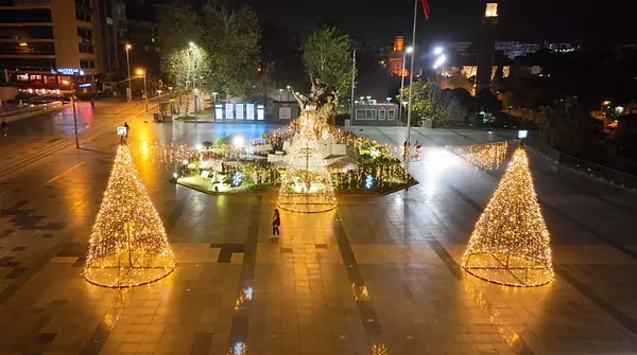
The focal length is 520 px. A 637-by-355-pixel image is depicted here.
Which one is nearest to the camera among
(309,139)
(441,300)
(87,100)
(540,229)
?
(441,300)

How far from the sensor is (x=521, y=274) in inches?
574

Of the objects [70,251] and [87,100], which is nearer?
[70,251]

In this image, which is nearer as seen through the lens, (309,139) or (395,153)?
(309,139)

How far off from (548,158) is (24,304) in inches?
1143

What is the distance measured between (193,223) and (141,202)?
13.3 ft

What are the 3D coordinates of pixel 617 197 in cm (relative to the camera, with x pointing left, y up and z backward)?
(-1344, -91, -2352)

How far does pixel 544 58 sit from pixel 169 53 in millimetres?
45916

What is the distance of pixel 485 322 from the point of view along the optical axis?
475 inches

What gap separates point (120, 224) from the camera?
14.9 meters

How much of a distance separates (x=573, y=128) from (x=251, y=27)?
31950 mm

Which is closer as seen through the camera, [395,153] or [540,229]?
[540,229]

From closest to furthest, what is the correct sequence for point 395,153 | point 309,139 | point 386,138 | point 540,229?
1. point 540,229
2. point 309,139
3. point 395,153
4. point 386,138

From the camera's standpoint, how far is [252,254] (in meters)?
15.7

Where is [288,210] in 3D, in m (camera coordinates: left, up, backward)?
(1.17, -1.27, -20.17)

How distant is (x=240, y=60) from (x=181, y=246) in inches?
1505

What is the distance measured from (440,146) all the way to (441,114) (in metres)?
11.7

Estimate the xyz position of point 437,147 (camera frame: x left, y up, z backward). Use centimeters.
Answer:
(-811, 202, -3550)

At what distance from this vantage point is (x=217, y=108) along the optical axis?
48.8m

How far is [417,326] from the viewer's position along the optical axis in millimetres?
11805

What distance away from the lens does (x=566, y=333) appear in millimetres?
11648

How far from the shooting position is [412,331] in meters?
11.6

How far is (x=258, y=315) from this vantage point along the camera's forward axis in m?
12.1
